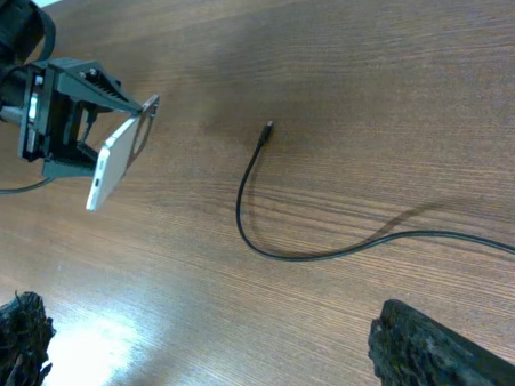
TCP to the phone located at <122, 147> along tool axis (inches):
9.6
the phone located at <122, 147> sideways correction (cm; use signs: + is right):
-8.4
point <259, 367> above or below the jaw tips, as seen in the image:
below
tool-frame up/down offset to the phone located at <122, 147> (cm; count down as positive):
4.2
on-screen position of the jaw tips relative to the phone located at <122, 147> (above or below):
below
